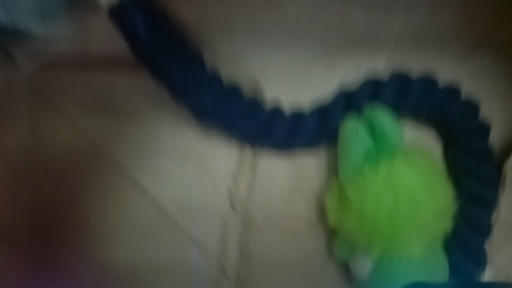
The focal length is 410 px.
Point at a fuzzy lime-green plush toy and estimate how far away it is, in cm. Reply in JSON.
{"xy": [390, 197], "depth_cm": 13.7}
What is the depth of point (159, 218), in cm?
16.7
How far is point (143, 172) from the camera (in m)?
0.168
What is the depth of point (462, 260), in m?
0.162
